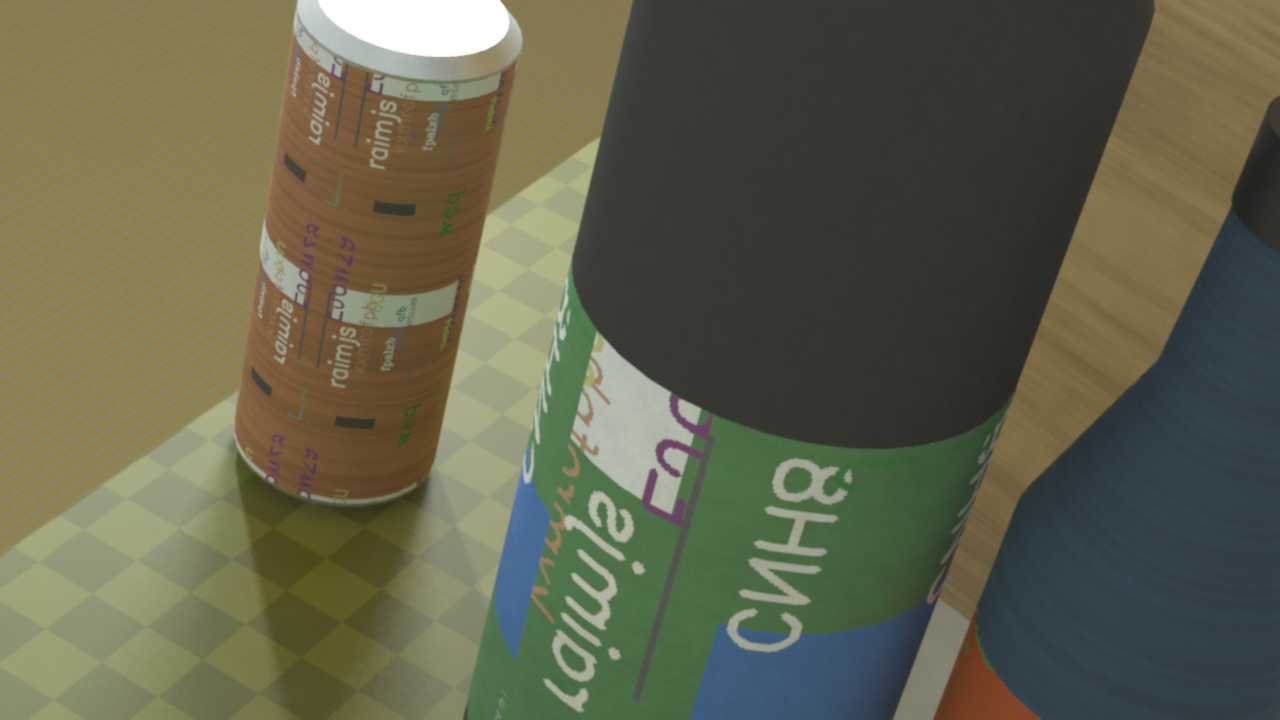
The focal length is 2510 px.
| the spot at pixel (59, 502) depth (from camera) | 1971 millimetres |
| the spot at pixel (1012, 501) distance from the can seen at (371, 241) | 176 millimetres |
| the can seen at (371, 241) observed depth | 591 millimetres |
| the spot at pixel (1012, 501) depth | 637 millimetres |
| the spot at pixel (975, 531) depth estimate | 649 millimetres |
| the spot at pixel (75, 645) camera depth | 583 millimetres |
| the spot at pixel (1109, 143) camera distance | 584 millimetres |
